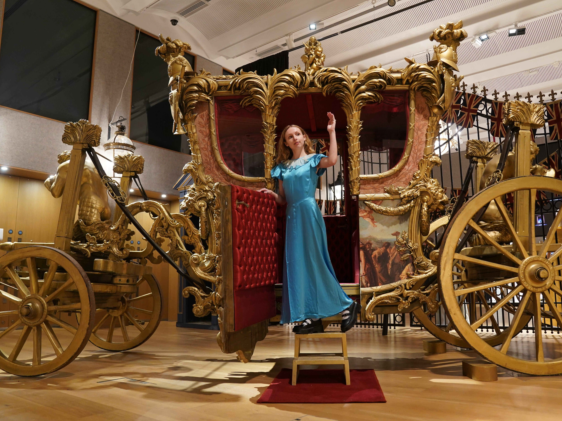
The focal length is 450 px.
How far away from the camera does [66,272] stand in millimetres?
3167

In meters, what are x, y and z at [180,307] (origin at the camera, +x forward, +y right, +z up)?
(6.69, -1.47, -1.42)

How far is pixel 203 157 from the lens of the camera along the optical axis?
3.30 m

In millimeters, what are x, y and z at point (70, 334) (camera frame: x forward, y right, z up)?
(5639, -2568, -1524)

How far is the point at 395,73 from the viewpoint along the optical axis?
3.09m

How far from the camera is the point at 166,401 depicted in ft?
7.29

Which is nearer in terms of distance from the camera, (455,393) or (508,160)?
(455,393)

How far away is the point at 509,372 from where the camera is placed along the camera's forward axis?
2816 mm

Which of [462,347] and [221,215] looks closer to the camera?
[221,215]

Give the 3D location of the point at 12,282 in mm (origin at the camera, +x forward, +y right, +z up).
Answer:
(3273, -1893, -512)

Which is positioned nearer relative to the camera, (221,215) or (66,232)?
(221,215)

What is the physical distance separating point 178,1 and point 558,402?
7842mm

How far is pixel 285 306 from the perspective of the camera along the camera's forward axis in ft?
9.15

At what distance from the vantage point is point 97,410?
2055 millimetres

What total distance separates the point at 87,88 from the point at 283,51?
3.57 m

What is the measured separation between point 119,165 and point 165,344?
6.04 feet

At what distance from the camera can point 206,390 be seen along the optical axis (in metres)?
2.46

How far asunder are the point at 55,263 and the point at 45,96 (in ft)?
15.7

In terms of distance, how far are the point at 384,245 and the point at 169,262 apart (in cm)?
159

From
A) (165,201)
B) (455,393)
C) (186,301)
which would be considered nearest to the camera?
(455,393)

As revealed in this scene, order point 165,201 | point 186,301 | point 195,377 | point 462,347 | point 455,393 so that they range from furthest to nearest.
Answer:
point 165,201
point 186,301
point 462,347
point 195,377
point 455,393

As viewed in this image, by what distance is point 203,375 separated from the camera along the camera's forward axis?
9.59ft

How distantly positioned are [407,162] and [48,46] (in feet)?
20.7
